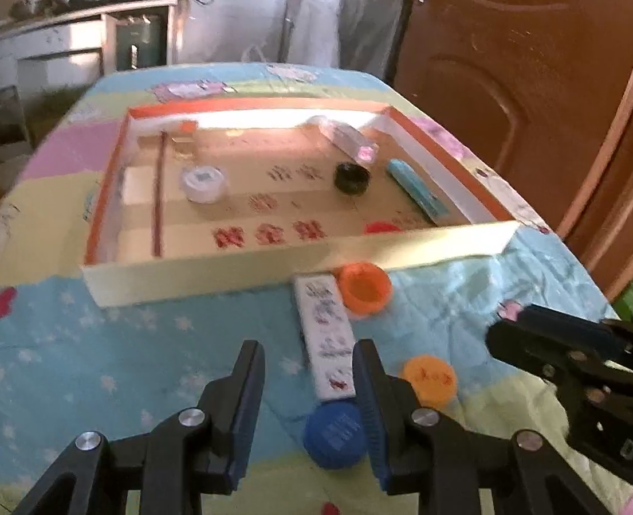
What's the distance from my viewpoint to the spot at pixel [113, 276]?
A. 0.157 metres
B. 0.328 metres
Answer: A.
The spot at pixel [87, 58] is how far from the camera?
A. 1.288 metres
B. 0.669 metres
Answer: A.
How distant is the spot at pixel [87, 58] from the spot at pixel [531, 256]?
A. 3.867 metres
B. 1.965 metres
C. 5.425 metres
D. 2.757 metres
Answer: B.
Roughly how far is the spot at pixel [113, 276] from the spot at pixel [263, 171] in the actual scene?
A. 0.076 metres
B. 0.726 metres
C. 0.342 metres
D. 0.161 metres
Answer: D.
between the spot at pixel [95, 106] and the spot at pixel [263, 171] which is further from camera
A. the spot at pixel [95, 106]
B. the spot at pixel [263, 171]
Answer: A.
So how far away from us is the spot at pixel [531, 256] in this picture?
A. 0.274 metres
B. 0.528 metres
C. 0.142 metres
Answer: A.
Give the 3D distance separating the spot at pixel [95, 106] and the spot at pixel [140, 380].
A. 1.023 metres
B. 0.414 metres
C. 0.651 metres
Answer: B.
what is distance of the spot at pixel [107, 249] to the camera
A. 0.556 metres
B. 0.327 metres
C. 0.192 metres
D. 0.113 metres
Answer: C.
